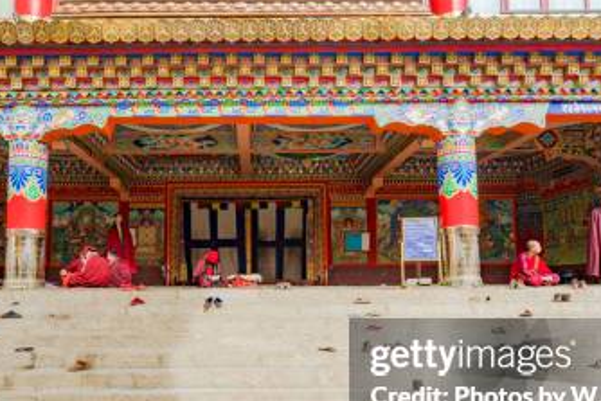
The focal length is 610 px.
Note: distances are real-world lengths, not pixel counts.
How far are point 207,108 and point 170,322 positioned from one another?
338cm

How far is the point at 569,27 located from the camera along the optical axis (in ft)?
26.9

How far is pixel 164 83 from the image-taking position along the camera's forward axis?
27.1ft

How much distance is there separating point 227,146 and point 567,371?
7.38 metres

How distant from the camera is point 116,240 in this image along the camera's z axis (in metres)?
11.6

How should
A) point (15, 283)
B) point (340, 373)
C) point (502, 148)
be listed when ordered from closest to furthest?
point (340, 373) → point (15, 283) → point (502, 148)

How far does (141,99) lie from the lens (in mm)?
8252

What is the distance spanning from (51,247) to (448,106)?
27.9 feet

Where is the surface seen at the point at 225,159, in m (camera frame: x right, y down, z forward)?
(-1.55, -0.83, 12.56)

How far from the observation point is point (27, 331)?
585 cm

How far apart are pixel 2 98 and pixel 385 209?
7.88 metres

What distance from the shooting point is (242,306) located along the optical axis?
655 cm

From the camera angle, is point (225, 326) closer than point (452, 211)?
Yes

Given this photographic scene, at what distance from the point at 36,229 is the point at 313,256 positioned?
250 inches

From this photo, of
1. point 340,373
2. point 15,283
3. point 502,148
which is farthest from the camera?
point 502,148

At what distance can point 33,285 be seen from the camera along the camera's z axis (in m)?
7.71

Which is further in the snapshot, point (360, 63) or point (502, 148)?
point (502, 148)

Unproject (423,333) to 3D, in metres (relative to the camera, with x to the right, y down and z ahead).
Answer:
(1.22, 1.34, 6.16)

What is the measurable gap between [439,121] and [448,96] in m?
0.35

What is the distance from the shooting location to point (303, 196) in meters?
13.2

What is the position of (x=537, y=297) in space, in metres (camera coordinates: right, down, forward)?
(2.62, 1.10, 7.00)

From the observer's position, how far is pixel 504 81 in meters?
8.57

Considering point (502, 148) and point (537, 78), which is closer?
point (537, 78)
